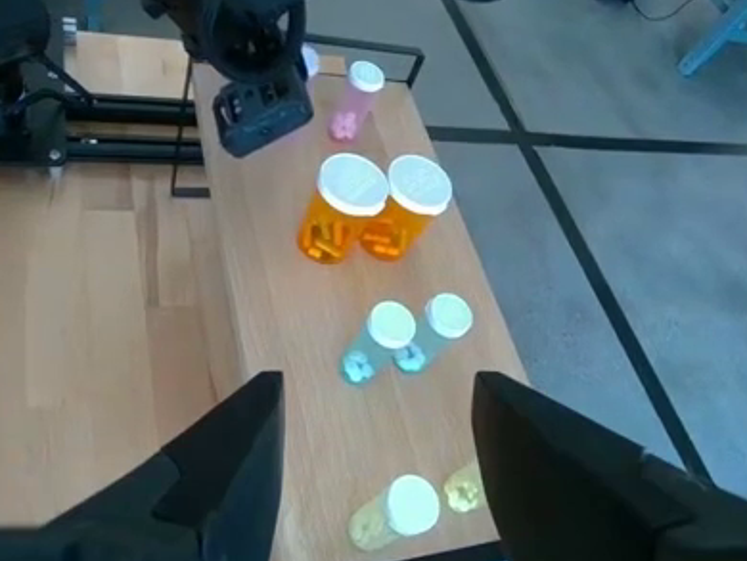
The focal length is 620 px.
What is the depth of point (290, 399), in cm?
37.3
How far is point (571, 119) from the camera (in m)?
2.493
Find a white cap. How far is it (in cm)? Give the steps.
Pixel: (355, 188)
Opposite edges: (318, 184), (387, 184)
Size in pixels = 387 - 318 = 69 px
Real size: about 4.5 cm
Distance = focal length * real size / size in pixels = 620 * 4.5 / 69 = 40.4 cm
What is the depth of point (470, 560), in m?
0.321
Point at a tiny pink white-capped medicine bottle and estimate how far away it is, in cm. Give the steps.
Pixel: (366, 79)
Opposite edges: (335, 140), (373, 64)
Size in pixels = sqrt((373 - 335)^2 + (140 - 64)^2) = 85 px
Real size: about 6.6 cm
Distance = focal length * real size / size in pixels = 620 * 6.6 / 85 = 48.1 cm
